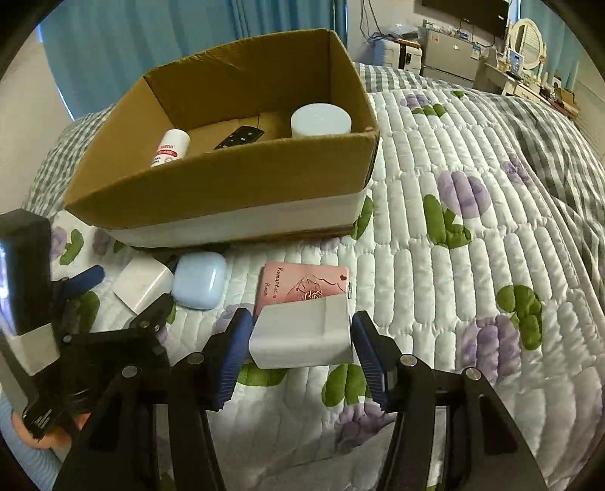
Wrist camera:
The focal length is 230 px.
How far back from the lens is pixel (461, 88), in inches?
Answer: 9.9
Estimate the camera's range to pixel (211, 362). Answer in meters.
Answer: 0.073
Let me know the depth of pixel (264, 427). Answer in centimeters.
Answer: 12.8
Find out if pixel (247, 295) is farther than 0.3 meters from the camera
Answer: no
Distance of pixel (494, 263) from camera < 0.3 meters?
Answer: yes
